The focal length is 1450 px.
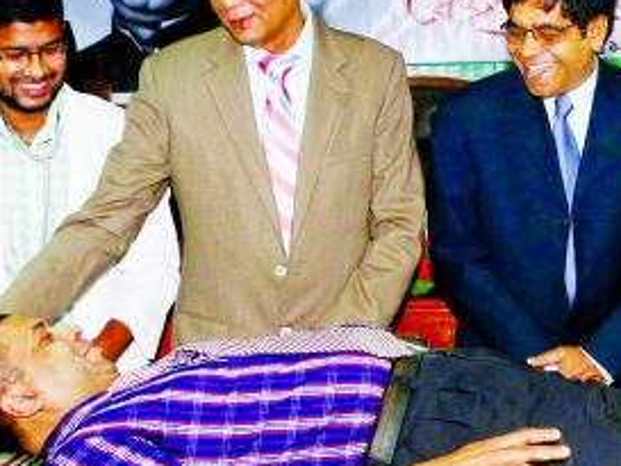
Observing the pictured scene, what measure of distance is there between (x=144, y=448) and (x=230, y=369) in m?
0.18

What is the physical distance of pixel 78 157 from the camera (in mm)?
3224

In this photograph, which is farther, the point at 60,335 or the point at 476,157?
the point at 476,157

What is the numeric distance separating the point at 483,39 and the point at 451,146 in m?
5.21

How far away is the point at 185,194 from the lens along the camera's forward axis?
305cm

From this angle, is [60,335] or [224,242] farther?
[224,242]

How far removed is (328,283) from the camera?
301cm

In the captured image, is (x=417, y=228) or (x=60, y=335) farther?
(x=417, y=228)

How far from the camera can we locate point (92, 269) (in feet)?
9.77

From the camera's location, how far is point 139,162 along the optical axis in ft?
9.96

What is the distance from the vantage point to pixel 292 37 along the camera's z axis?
119 inches

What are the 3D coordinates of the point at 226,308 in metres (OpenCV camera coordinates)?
(-0.17, 0.16, 3.05)

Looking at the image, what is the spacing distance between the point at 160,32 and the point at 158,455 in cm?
558

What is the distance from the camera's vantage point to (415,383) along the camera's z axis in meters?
2.29

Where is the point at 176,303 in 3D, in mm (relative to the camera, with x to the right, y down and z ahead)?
(-284, 152, 3170)

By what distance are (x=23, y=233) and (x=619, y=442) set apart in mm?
1532

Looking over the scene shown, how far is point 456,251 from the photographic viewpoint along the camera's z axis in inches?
121

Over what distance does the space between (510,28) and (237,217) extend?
0.68 meters

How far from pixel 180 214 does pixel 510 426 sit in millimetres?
1097

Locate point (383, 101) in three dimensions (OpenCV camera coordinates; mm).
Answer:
(155, -277, 3061)

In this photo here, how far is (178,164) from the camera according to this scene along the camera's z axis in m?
3.04
